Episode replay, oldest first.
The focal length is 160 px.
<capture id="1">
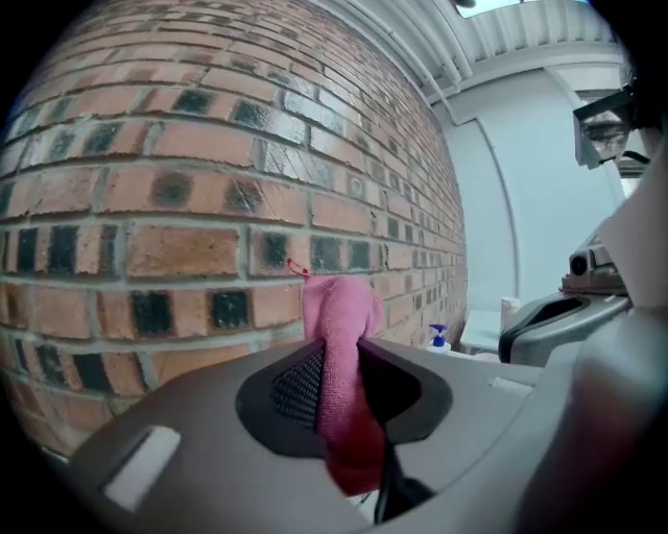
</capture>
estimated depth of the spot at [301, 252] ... 7.5 inches.
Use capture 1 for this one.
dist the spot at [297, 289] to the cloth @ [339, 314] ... 3.9 inches.
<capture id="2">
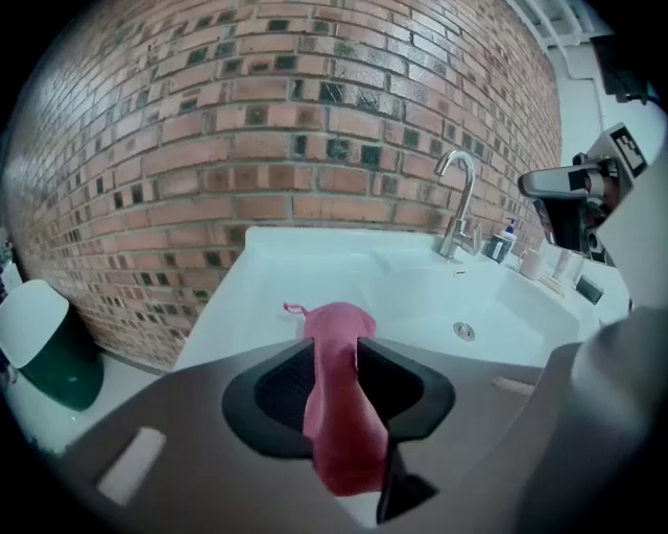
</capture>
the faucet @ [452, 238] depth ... 14.1 inches.
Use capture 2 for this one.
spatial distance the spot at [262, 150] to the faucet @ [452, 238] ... 19.3 inches.
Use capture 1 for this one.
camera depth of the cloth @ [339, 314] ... 4.0 inches.
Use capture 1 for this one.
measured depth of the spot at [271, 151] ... 6.4 inches.
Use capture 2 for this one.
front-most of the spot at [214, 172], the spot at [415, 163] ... The spot at [214, 172].
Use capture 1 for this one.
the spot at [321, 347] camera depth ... 3.5 inches.
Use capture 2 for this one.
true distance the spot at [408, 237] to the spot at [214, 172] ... 19.1 inches.
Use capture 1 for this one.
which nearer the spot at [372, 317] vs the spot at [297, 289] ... The spot at [372, 317].
